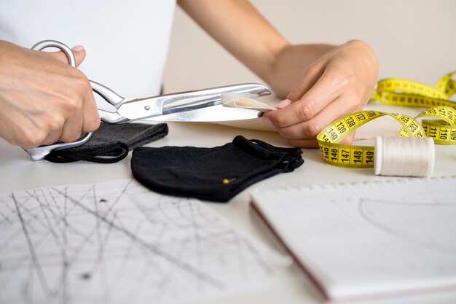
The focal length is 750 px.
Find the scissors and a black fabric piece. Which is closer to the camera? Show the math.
Scissors: at (156, 106), depth ≈ 74.6 cm
Black fabric piece: at (211, 168), depth ≈ 67.7 cm
Depths: 67.7 < 74.6
Answer: black fabric piece
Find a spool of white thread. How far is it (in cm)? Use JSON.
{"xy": [404, 156], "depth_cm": 67.1}
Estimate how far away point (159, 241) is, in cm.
55.8
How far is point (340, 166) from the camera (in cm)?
72.0
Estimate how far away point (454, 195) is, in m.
0.614
